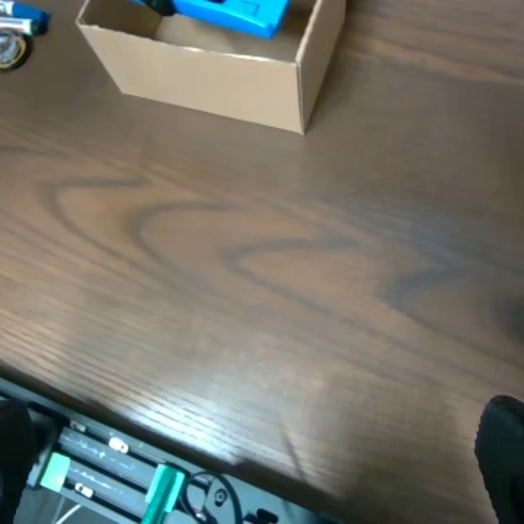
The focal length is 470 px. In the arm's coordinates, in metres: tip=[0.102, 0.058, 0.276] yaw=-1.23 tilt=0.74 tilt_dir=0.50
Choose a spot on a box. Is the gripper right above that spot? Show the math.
Box: pixel (191, 64)
Where the gripper would land: (306, 413)
Offset right in the picture ≈ -0.081 m
Offset up in the picture ≈ 0.268 m
Picture right, in the arm's axes = (cos(yaw), sin(yaw)) = (cos(-1.23), sin(-1.23)) = (0.334, -0.942)
Picture up, in the arm's axes = (-sin(yaw), cos(yaw)) = (0.942, 0.334)
Move = offset right * picture right + offset up * picture up = -0.081 * (0.334, -0.942) + 0.268 * (0.942, 0.334) = (0.225, 0.166) m
Target = tip + move = (0.102, 0.058) + (0.225, 0.166) = (0.327, 0.224) m
Length of the move = sqrt(0.225^2 + 0.166^2) = 0.280 m
Lined up (within 0.02 m)? 0.280 >= 0.02, so no
